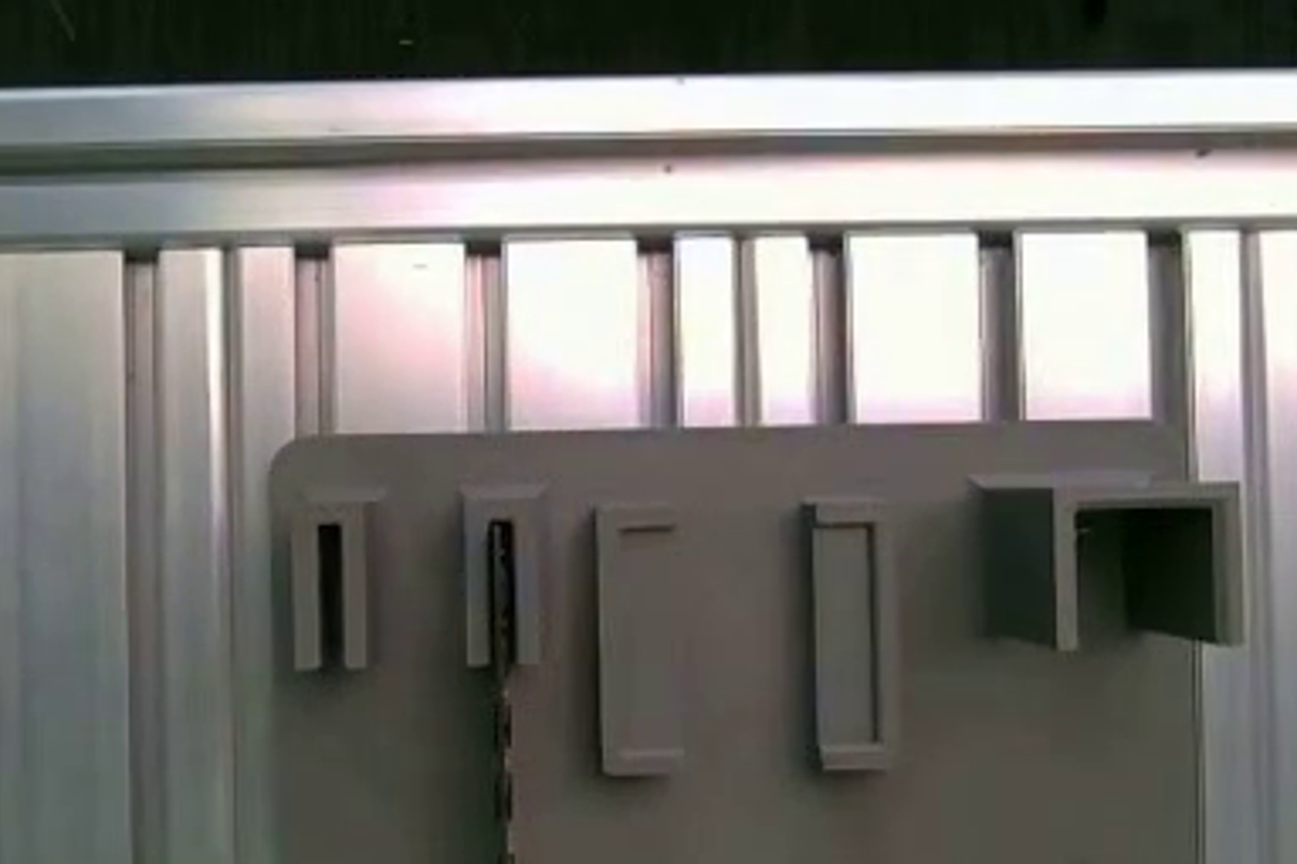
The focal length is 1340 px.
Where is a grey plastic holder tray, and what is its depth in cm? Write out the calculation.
Pixel: (858, 699)
Endpoints: (281, 854), (1198, 831)
Apparent span = √((1198 − 281)² + (854 − 831)²) = 917 px
Real span ≈ 20.8 cm
Depth = focal length × real span ÷ apparent span = 1340 × 20.8 ÷ 917 = 30.4 cm
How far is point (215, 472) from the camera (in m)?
0.31
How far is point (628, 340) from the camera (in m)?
0.31
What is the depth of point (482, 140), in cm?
31.0
